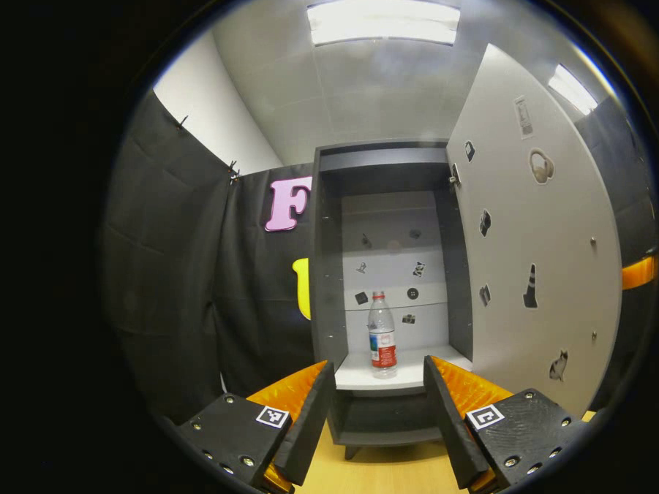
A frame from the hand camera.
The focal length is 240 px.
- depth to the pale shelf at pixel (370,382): 442 mm.
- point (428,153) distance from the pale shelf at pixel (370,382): 653 mm.
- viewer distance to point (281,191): 1249 mm.
